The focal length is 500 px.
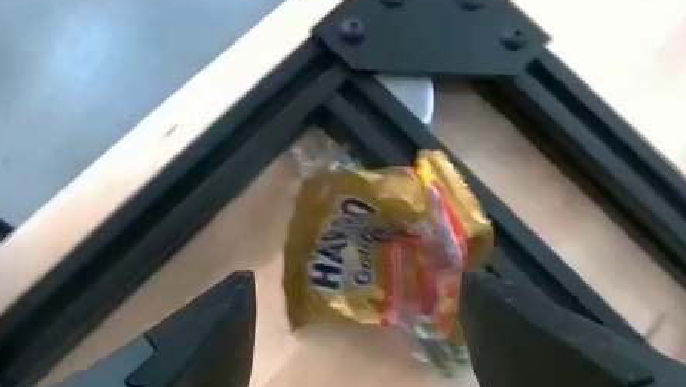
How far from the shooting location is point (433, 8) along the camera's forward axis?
0.192 metres

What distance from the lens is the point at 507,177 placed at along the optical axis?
19.4 cm

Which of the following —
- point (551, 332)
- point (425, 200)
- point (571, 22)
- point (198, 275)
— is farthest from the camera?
point (571, 22)

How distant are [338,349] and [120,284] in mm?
78

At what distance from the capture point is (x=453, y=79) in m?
0.199

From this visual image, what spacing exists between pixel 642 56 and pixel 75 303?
237mm

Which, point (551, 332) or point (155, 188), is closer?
point (551, 332)

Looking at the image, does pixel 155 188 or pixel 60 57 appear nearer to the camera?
pixel 155 188

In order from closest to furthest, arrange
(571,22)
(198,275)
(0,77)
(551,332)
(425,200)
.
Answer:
1. (551,332)
2. (425,200)
3. (198,275)
4. (571,22)
5. (0,77)

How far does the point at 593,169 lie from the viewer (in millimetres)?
189

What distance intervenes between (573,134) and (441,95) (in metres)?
0.050

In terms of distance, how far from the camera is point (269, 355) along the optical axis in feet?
0.569

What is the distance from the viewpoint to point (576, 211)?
0.638 ft

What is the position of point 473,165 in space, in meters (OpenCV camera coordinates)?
(0.050, -0.011, 0.193)

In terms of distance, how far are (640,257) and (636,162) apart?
3.7cm

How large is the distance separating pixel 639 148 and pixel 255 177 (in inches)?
5.68

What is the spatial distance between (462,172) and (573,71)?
0.062 meters

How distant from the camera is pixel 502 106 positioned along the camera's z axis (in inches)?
7.83

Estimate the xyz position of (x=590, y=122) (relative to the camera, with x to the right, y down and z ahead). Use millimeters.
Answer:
(94, -27, 194)

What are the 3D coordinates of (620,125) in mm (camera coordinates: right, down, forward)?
(105, -26, 194)

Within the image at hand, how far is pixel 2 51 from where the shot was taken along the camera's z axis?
0.913 metres

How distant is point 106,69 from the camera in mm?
937

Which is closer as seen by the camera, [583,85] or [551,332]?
[551,332]
